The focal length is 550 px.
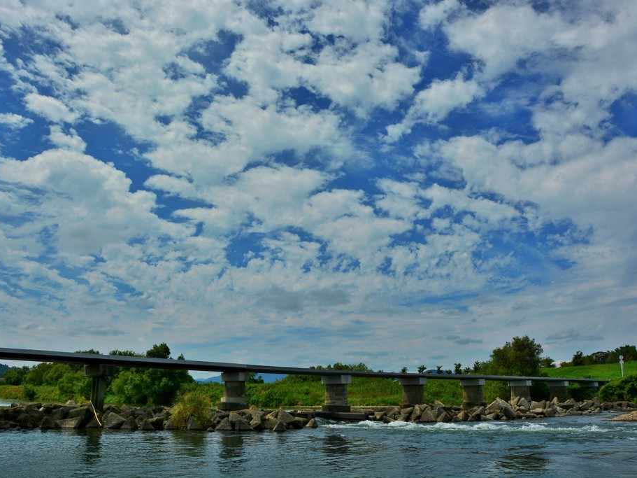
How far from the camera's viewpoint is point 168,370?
6114 cm

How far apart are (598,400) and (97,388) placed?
61354mm

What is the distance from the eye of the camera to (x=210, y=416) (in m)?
37.8

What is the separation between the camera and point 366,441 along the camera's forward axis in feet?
101

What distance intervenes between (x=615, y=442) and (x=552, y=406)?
36472mm

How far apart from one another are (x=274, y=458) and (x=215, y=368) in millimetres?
28452

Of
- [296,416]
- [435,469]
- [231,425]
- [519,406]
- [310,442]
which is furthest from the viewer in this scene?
[519,406]

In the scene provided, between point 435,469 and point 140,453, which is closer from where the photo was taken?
point 435,469

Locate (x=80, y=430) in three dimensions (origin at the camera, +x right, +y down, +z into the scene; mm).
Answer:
(-15683, 12661, 36010)

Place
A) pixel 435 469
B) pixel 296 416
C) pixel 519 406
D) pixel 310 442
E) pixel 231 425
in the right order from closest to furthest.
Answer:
1. pixel 435 469
2. pixel 310 442
3. pixel 231 425
4. pixel 296 416
5. pixel 519 406

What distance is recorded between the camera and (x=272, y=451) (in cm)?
2538

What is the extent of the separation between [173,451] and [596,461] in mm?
17537

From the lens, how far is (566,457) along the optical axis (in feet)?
72.7

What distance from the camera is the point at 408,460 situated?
865 inches

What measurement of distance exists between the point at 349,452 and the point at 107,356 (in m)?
25.8

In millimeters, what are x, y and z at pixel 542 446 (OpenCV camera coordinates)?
(10907, 10076, 26459)

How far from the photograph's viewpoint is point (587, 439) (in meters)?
29.3

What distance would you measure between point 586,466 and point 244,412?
88.0 ft

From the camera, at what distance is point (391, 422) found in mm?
44503

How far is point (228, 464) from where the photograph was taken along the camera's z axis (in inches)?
814

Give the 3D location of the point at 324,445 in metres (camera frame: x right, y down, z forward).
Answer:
(0.29, 10.66, 28.12)

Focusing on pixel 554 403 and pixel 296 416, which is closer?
pixel 296 416
